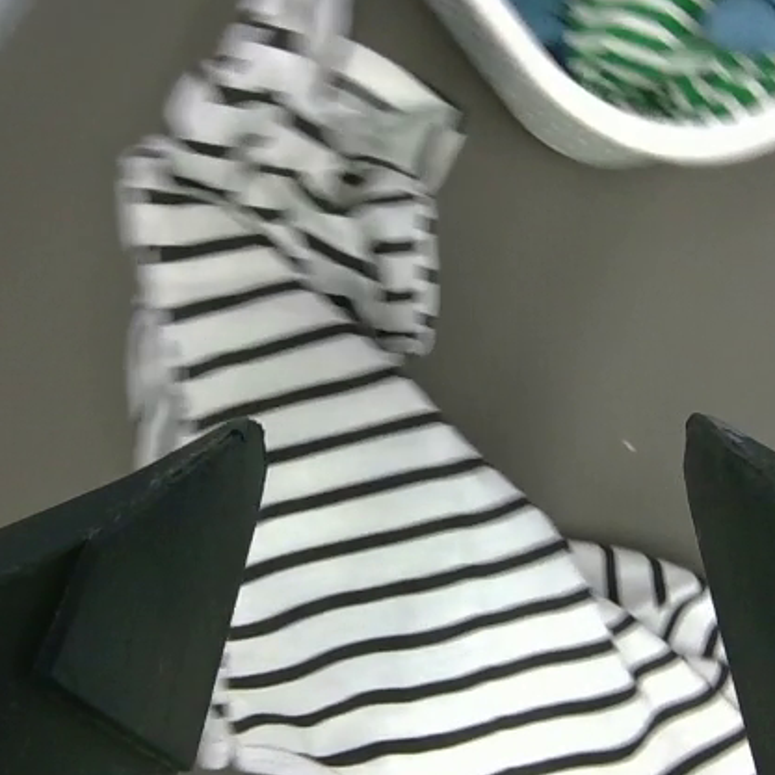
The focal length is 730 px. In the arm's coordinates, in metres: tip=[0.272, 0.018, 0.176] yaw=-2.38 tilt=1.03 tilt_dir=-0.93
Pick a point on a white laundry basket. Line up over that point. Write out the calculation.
White laundry basket: pixel (565, 116)
Where the gripper would land: (413, 441)
Error right in the image ≈ 0.046 m
Error up in the image ≈ 0.106 m
Image right, in the arm's axes = (cos(yaw), sin(yaw)) = (cos(-2.38), sin(-2.38)) = (-0.724, -0.690)
Image up, in the arm's axes = (-sin(yaw), cos(yaw)) = (0.690, -0.724)
Move = error right × image right + error up × image up = 0.046 × (-0.724, -0.690) + 0.106 × (0.690, -0.724) = (0.040, -0.108) m
Target = tip + move = (0.272, 0.018) + (0.040, -0.108) = (0.312, -0.090) m
Length of the move = √(0.040² + (-0.108)²) = 0.115 m
Already lined up (within 0.02 m)? 0.115 ≥ 0.02, so no
